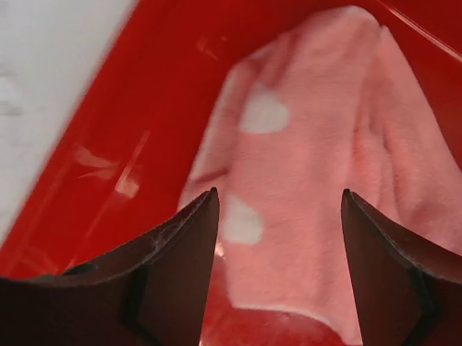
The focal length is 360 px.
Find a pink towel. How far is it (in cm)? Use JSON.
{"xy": [330, 158], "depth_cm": 21.9}
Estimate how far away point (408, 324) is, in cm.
6.9
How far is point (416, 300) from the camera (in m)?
0.065
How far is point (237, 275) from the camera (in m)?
0.267
